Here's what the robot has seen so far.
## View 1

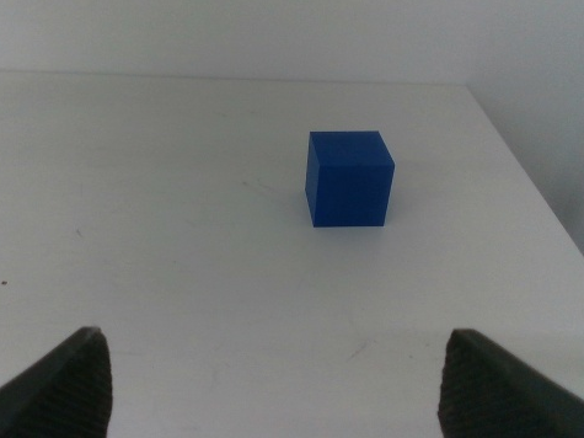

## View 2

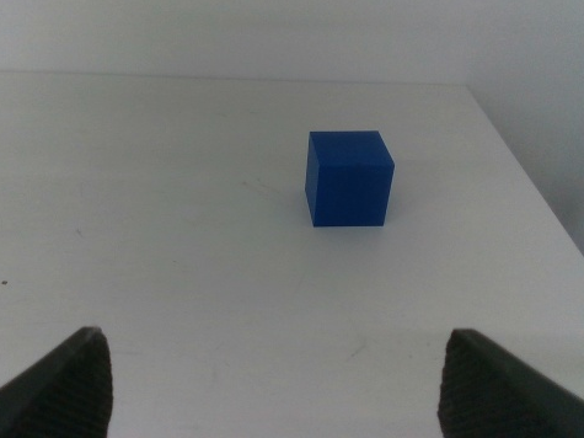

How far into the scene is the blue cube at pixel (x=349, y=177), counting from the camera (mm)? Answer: 376 millimeters.
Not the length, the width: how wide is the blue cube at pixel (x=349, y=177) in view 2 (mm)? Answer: 60 millimeters.
